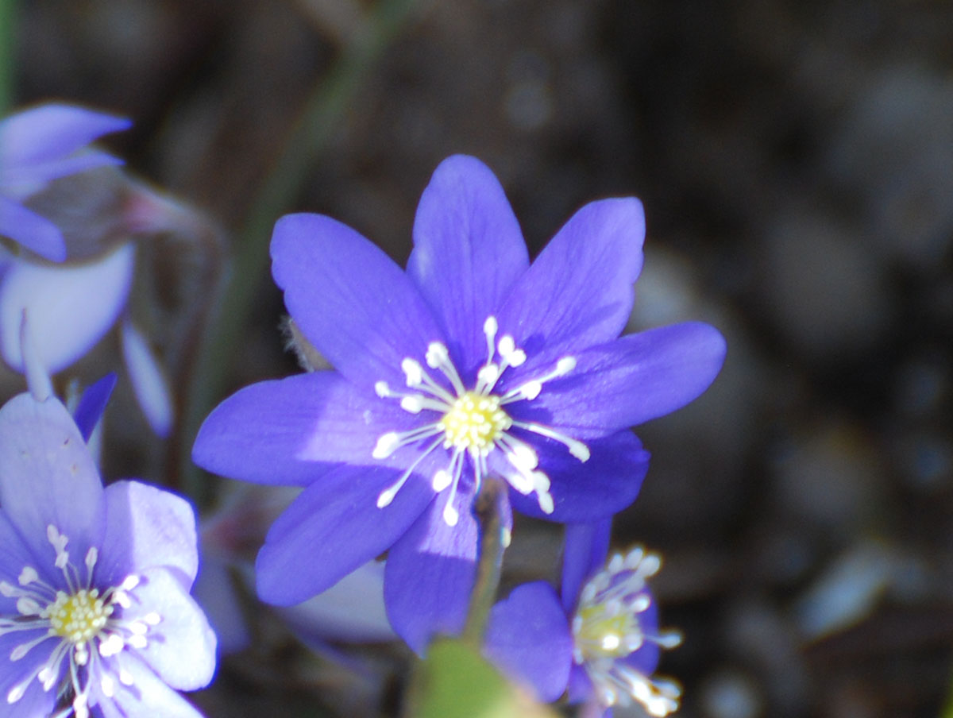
Distance of the green stem at (486, 560) relative to the yellow flower center at (475, 422), in millimeters? 15 millimeters
Judging from the image, how far is the pointed petal at (295, 430) from the cluster of stamens at (473, 422), in millimeters? 10 millimeters
Estimate the distance from the camera to the purple flower at (452, 392). (Unit: millimeters) 90 millimeters
Please determine how far apart the surface at (554, 280) and the purple flower at (452, 392) are. (Unit: millimeters) 9 millimeters
What depth does the camera see the cluster of stamens at (473, 422) at, in millimeters? 88 millimeters
I want to know how far the green stem at (486, 560) is from the camera. (Unit: millimeters) 75 millimeters
